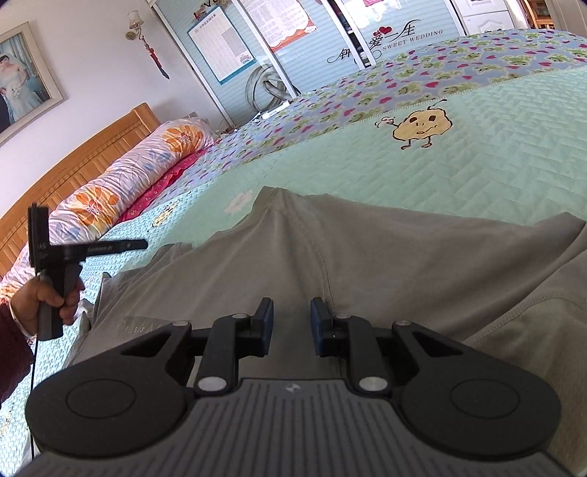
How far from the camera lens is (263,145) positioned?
62.9 centimetres

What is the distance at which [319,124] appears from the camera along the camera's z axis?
1.668 feet

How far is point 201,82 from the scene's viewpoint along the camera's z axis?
205.8cm

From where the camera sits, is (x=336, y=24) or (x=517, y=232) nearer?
(x=517, y=232)

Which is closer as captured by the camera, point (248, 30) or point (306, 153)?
point (306, 153)

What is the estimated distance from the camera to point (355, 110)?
46.9 cm

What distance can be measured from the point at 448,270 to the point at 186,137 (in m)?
1.347

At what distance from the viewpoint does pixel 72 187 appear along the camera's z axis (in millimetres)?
1081

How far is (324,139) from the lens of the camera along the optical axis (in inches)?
15.61

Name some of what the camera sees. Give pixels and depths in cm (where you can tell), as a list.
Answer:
- mint quilted cover [495, 154]: 16.2 cm
- wooden headboard [81, 169]: 112.4 cm
- grey T-shirt [385, 257]

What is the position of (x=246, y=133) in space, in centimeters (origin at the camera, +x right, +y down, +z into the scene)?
(-18.2, -40.0, 96.7)

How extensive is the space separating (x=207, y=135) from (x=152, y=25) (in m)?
1.599

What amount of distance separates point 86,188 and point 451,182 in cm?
119.2

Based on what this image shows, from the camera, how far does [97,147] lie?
1.204 metres

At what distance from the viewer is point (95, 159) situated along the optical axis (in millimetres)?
1194

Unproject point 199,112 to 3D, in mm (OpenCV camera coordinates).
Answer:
(-811, -1086, 2054)

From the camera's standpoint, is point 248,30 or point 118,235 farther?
point 248,30

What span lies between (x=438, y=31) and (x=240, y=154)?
162.7cm
